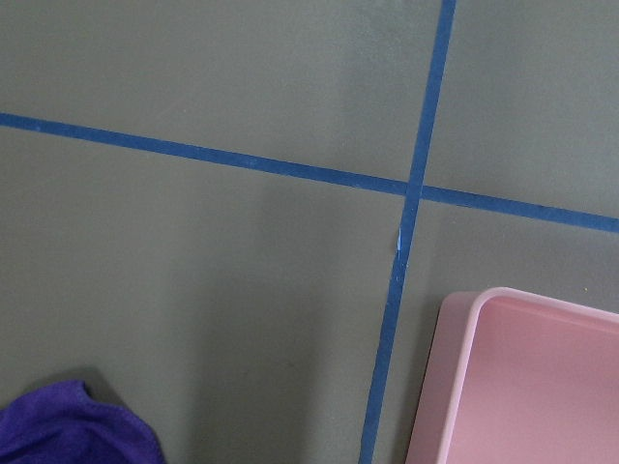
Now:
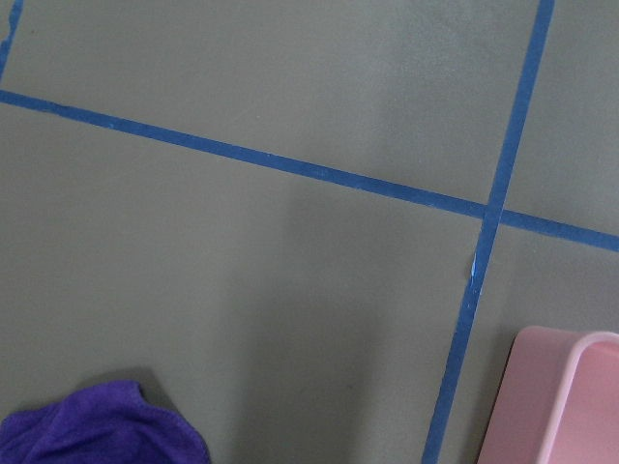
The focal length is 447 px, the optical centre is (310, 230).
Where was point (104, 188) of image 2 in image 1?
[35, 191]
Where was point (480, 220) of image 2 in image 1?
[402, 197]
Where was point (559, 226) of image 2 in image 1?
[475, 198]
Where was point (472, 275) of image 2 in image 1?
[398, 250]
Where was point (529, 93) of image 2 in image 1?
[440, 74]
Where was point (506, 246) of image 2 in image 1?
[428, 220]
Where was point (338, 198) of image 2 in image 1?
[269, 185]
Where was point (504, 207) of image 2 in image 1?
[423, 183]
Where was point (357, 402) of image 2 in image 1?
[299, 379]
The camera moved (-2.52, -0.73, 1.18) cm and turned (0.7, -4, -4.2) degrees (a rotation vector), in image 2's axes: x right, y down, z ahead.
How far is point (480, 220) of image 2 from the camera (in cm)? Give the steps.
Match in image 1: (402, 197)
Lens distortion: small
Without the rotation = (402, 197) rotated by (-0.7, 4, 4.2) degrees = (437, 210)
Shift in x = 437 - 480 = -43 px
Pixels from centre = 437 - 310 = 127 px
Depth = (focal length × move right - pixels from centre × move ahead) / shift = (447 × (-2.52) - 127 × 1.18) / (-43) = (-1126.44 - 149.86) / (-43) = -1276.3 / (-43) = 29.7 cm
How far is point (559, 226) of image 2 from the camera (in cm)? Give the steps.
Match in image 1: (475, 198)
Lens distortion: small
Without the rotation = (475, 198) rotated by (-0.7, 4, 4.2) degrees = (513, 216)
Shift in x = 513 - 559 = -46 px
Pixels from centre = 513 - 310 = 203 px
Depth = (focal length × move right - pixels from centre × move ahead) / shift = (447 × (-2.52) - 203 × 1.18) / (-46) = (-1126.44 - 239.54) / (-46) = -1365.98 / (-46) = 29.7 cm
